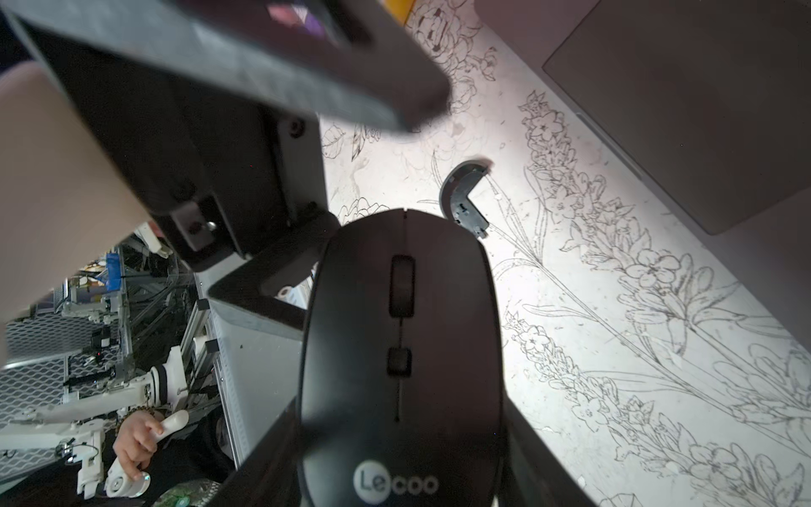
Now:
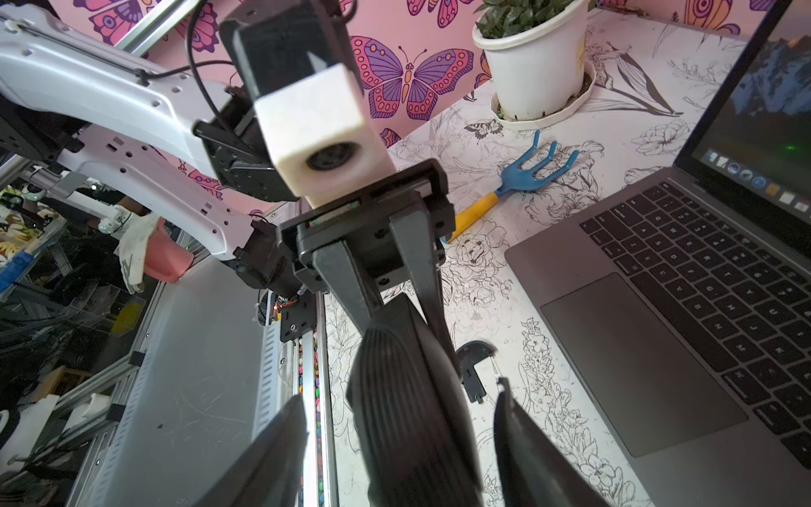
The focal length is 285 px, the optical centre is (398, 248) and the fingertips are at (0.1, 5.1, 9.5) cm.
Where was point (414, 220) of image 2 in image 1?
out of view
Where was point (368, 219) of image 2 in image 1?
out of view
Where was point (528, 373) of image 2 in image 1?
[538, 176]
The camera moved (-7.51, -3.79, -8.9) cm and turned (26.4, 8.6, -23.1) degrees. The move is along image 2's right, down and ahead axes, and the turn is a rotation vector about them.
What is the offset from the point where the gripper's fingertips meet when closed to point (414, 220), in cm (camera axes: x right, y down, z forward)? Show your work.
In image 1: out of view, so can't triangulate
Depth ≈ 14.5 cm
Right of the camera = (x − centre x) × depth / focal length = (414 − 398) × 14.5 / 285 = 0.8 cm
Down from the camera = (y − centre y) × depth / focal length = (220 − 248) × 14.5 / 285 = -1.4 cm
Offset = (right, down, depth) − fingertips = (0.8, -1.4, 14.5) − (0.1, 5.1, 9.5) = (0.7, -6.5, 5.0) cm
Would closing now pinch that exact spot? no
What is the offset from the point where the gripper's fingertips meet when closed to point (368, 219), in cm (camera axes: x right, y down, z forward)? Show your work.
In image 1: out of view, so can't triangulate
Depth ≈ 15.0 cm
Right of the camera = (x − centre x) × depth / focal length = (368 − 398) × 15.0 / 285 = -1.6 cm
Down from the camera = (y − centre y) × depth / focal length = (219 − 248) × 15.0 / 285 = -1.5 cm
Offset = (right, down, depth) − fingertips = (-1.6, -1.5, 15.0) − (0.1, 5.1, 9.5) = (-1.7, -6.6, 5.5) cm
Would closing now pinch that exact spot? no
